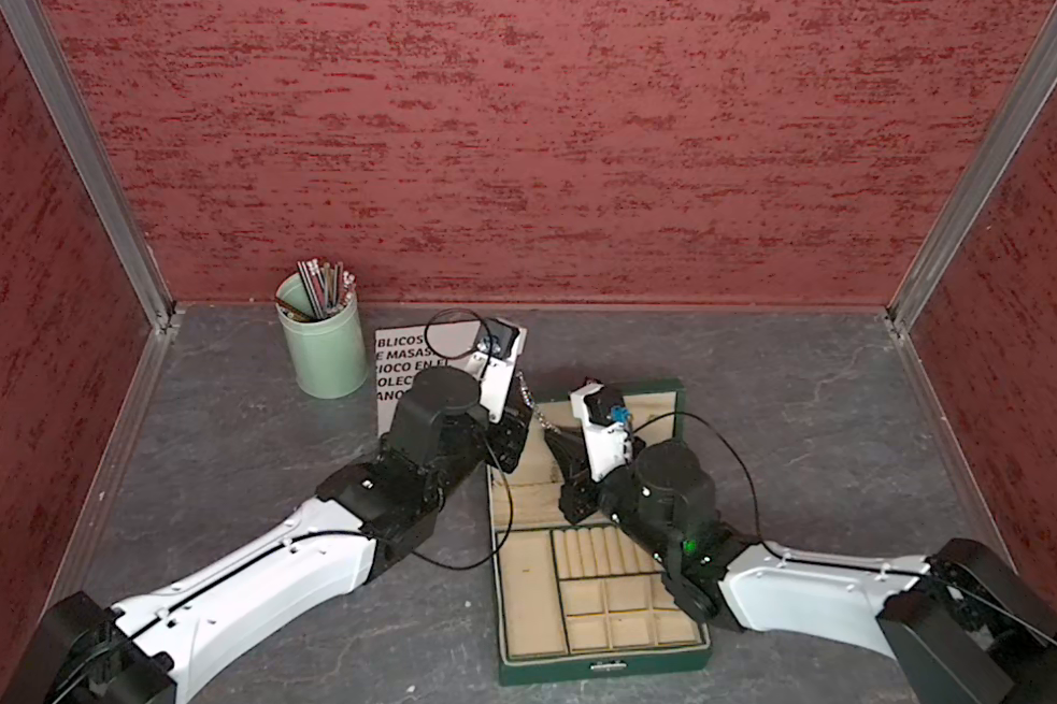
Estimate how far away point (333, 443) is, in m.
1.07
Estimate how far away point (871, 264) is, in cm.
120.5
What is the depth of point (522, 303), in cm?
127.1
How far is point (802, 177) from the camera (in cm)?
108.5
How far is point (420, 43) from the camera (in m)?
0.93
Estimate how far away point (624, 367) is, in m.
1.17
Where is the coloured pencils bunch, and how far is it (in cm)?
(325, 288), 106.3 cm
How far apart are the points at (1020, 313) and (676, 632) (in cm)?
61.8
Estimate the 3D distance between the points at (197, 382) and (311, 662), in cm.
47.6
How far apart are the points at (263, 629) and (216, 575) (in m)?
0.05
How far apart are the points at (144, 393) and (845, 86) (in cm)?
105.4
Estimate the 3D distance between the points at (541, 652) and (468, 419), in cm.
34.9
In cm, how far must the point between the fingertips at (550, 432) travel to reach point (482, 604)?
22.7
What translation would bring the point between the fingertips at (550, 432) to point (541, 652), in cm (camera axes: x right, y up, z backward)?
-1.2, -23.4, 4.2
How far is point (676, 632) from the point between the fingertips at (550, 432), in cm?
25.8
